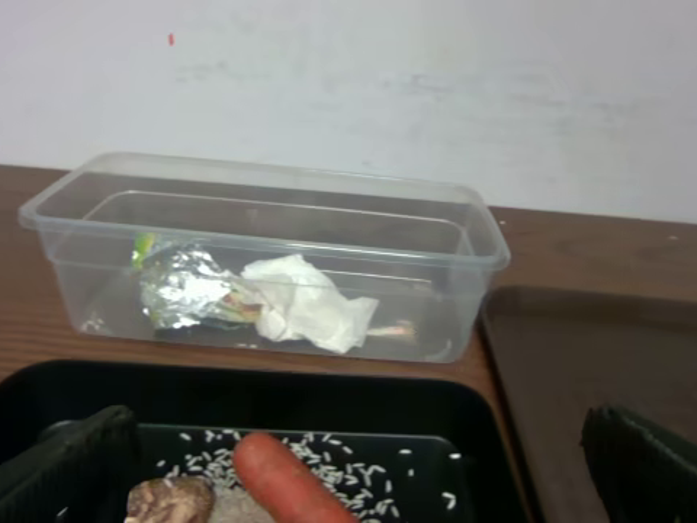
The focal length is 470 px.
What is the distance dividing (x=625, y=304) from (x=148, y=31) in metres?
0.577

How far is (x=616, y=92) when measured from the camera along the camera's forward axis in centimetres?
55.3

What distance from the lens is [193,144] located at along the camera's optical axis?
0.591 metres

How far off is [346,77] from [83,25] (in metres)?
0.295

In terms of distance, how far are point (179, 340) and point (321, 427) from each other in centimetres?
12.9

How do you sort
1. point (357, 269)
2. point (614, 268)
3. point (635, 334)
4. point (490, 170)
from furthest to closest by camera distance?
point (490, 170) → point (614, 268) → point (635, 334) → point (357, 269)

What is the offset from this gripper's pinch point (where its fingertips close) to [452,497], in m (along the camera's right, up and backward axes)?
(0.055, -0.098, -0.164)

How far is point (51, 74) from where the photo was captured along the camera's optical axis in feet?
1.815

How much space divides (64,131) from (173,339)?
39.0cm

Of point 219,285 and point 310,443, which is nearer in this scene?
point 310,443

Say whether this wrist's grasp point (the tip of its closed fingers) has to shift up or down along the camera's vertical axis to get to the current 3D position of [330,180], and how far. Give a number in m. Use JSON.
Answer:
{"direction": "up", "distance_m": 0.103}

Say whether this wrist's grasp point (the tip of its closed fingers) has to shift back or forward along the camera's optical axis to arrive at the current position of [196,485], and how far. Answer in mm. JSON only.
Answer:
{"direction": "forward", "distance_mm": 138}

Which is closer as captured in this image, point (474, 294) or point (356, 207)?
point (474, 294)

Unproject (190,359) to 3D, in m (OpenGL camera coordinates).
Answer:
(-0.113, -0.070, -0.342)

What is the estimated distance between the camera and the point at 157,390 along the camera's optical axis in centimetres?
27.8

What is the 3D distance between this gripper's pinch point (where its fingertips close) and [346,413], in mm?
200

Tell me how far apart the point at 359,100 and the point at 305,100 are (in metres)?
0.064

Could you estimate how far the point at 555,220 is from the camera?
608mm

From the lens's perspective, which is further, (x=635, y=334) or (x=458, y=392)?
(x=635, y=334)

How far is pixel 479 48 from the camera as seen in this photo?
0.531m

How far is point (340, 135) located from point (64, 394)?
1.363 ft

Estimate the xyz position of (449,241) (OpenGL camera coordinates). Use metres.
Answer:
(0.091, 0.018, -0.421)

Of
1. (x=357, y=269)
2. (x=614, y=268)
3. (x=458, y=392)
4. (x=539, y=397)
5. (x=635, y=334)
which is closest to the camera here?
(x=458, y=392)

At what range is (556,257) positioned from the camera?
1.698 ft

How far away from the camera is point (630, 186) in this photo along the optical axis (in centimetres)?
61.2

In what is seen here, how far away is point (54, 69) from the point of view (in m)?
0.550

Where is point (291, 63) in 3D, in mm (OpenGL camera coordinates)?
(-65, 227, -543)
